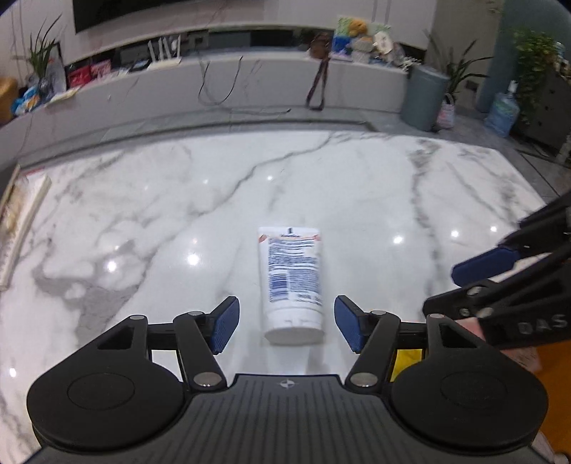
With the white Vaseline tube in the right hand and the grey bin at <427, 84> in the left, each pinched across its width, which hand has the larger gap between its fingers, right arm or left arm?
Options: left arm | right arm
left arm
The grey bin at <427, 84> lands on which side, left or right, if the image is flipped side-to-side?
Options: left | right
left
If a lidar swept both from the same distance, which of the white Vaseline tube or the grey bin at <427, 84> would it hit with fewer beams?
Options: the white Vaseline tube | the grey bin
the white Vaseline tube
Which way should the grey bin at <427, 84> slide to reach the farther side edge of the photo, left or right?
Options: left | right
left
